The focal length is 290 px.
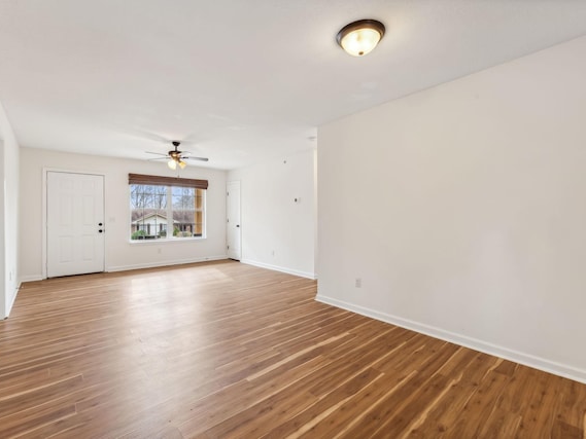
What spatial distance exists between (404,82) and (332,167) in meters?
1.43

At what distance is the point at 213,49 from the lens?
2263mm

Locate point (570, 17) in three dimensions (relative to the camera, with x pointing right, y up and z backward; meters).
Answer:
(1.91, 1.39, -2.00)

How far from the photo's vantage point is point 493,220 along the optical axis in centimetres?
264

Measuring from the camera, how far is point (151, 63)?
245 cm

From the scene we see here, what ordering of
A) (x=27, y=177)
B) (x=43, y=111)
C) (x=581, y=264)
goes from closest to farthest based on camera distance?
1. (x=581, y=264)
2. (x=43, y=111)
3. (x=27, y=177)

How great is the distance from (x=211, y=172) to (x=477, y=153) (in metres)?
6.58

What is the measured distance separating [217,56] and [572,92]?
2823 millimetres

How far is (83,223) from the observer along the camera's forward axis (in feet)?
19.8

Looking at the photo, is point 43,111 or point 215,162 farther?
point 215,162

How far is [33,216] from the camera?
216 inches

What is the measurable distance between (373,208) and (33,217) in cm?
634

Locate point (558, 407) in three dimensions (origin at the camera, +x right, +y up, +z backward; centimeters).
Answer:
(178, -126, -194)

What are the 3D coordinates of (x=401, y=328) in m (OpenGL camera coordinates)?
(1.21, -1.22, -3.23)

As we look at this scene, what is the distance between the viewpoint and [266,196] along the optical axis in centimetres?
683

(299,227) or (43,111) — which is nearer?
(43,111)

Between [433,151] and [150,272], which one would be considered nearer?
[433,151]

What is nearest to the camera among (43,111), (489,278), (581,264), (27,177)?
(581,264)

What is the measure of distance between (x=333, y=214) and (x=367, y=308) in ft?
4.33

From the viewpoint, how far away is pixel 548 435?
170 cm

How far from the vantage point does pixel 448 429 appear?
5.72ft

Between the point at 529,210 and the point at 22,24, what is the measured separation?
4091mm

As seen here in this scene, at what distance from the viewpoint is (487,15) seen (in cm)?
194
